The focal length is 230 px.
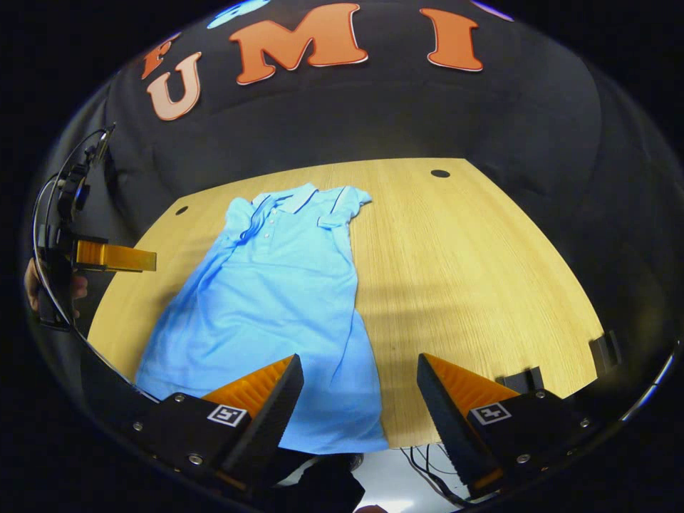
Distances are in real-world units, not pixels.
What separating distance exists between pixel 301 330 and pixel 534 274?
338mm

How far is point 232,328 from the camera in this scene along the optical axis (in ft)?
0.88

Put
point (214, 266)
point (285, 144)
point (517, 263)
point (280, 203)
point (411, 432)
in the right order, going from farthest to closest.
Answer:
1. point (285, 144)
2. point (280, 203)
3. point (214, 266)
4. point (517, 263)
5. point (411, 432)

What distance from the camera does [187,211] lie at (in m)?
0.62

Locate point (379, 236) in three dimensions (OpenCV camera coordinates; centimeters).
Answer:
(6.1, -3.6, 36.6)

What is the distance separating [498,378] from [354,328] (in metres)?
0.18

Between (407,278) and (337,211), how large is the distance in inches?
7.85

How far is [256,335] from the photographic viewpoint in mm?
255

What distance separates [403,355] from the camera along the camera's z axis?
0.21 metres

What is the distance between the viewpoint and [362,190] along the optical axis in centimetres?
45.9

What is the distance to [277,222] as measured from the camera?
1.463 ft

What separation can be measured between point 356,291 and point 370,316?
0.04m

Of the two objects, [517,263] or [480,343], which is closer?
[480,343]

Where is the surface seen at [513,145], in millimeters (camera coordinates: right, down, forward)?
(491, -377, 446)

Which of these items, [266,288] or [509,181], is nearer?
[266,288]

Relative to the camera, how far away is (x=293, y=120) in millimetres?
522

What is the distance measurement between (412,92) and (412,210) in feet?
1.24

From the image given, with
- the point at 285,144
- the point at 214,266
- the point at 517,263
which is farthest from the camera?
the point at 285,144

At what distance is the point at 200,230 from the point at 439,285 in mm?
550

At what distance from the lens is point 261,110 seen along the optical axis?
48.4 cm

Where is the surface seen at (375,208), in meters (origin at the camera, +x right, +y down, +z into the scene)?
(0.064, -0.106, 0.431)

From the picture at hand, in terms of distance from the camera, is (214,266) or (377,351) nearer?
(377,351)

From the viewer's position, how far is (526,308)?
21.5 cm
